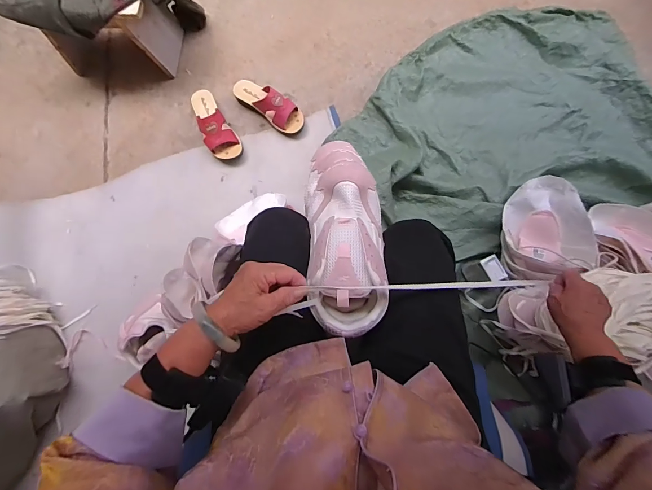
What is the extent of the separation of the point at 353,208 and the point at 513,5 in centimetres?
103.6

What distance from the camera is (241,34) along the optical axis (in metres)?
1.05

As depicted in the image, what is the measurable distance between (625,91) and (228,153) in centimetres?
113.9

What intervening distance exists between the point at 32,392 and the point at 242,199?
0.63 metres

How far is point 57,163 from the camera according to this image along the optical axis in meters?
0.98

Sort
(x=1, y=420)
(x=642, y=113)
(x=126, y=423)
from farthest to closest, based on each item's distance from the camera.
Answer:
(x=642, y=113) → (x=1, y=420) → (x=126, y=423)

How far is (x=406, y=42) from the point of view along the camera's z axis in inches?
40.46

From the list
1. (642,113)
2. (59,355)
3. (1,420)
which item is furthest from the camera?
(642,113)

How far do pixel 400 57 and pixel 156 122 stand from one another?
0.75 meters

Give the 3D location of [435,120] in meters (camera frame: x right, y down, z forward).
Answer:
(0.312, -0.355, 0.969)

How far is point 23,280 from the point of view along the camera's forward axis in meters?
0.87

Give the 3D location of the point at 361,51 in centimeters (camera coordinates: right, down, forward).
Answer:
(10.7, -58.8, 103.2)

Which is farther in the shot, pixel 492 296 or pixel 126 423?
pixel 492 296

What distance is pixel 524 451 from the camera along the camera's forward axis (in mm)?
557

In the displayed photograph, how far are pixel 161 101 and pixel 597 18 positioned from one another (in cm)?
135.5

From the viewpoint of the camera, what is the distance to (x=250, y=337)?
50.3cm

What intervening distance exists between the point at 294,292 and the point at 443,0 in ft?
3.69

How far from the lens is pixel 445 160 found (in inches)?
37.16

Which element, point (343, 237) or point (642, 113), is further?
point (642, 113)

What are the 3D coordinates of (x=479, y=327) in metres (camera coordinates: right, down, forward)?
(0.371, 0.199, 0.821)

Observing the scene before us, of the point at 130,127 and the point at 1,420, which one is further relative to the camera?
the point at 130,127

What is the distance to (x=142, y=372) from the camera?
33.6 centimetres

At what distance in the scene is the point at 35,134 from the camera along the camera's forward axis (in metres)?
0.99
